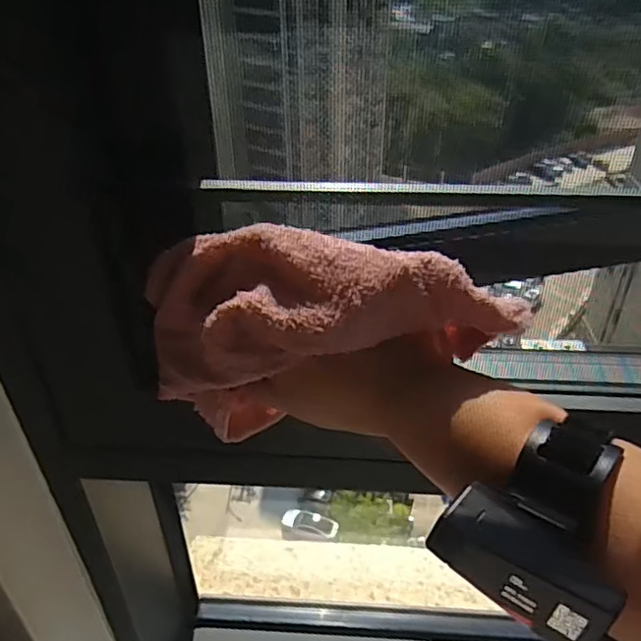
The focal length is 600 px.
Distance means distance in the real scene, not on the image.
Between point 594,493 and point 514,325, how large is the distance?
0.087 m

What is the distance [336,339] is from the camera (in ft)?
0.985

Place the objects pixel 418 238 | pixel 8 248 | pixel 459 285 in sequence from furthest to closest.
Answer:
pixel 418 238, pixel 8 248, pixel 459 285

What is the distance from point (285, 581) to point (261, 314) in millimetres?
608

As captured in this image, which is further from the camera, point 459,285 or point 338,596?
point 338,596

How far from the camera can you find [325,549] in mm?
849

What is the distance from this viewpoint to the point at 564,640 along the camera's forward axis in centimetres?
22.2

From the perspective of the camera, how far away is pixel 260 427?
375 mm

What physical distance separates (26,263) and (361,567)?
0.637 meters

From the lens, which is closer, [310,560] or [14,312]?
[14,312]

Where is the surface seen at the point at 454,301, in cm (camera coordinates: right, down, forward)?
(6.7, -1.0, 29.7)

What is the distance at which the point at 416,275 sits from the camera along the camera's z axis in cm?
29.3

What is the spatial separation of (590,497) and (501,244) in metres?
0.300

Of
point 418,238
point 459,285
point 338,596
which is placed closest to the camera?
point 459,285

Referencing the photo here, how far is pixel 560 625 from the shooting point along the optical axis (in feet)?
0.727

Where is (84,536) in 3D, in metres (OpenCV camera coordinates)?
(-0.196, 0.179, 0.493)

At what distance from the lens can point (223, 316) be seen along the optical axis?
1.019 feet

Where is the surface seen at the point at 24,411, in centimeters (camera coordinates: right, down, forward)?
(-20.4, 6.3, 41.0)

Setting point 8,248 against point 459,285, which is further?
point 8,248

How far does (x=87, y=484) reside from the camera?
1.507 ft

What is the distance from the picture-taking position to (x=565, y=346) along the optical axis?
1.487 ft

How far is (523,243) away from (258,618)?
1.751ft

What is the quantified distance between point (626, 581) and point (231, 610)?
0.597 m
